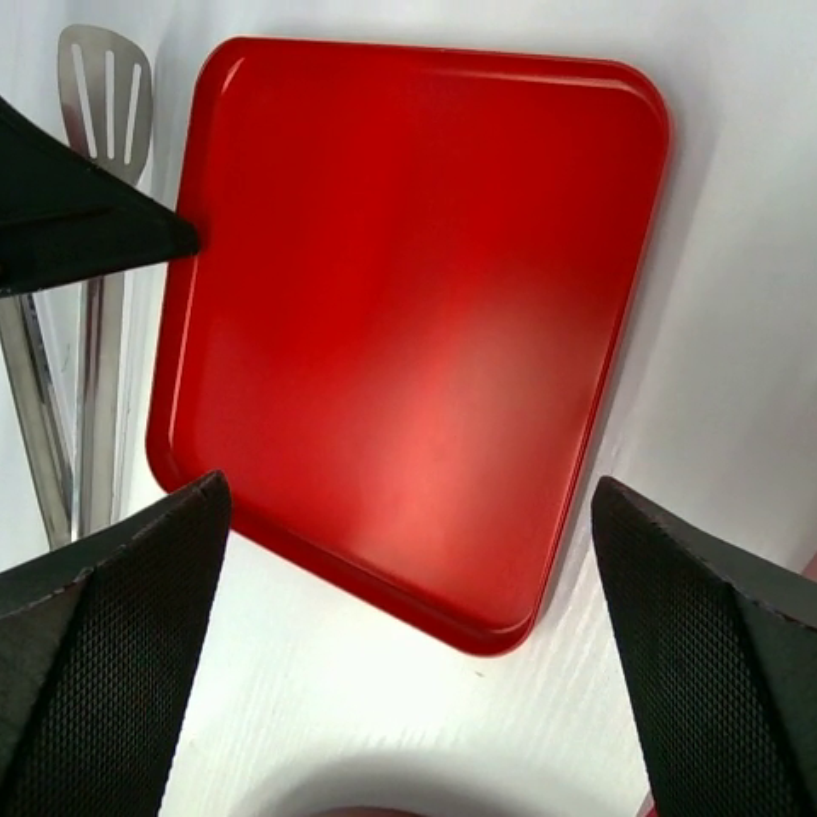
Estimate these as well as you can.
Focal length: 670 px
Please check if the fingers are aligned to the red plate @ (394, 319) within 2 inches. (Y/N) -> Y
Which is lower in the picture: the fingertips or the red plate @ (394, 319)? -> the fingertips
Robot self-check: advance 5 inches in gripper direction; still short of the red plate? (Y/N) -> N
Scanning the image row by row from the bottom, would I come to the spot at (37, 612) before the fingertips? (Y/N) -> Y
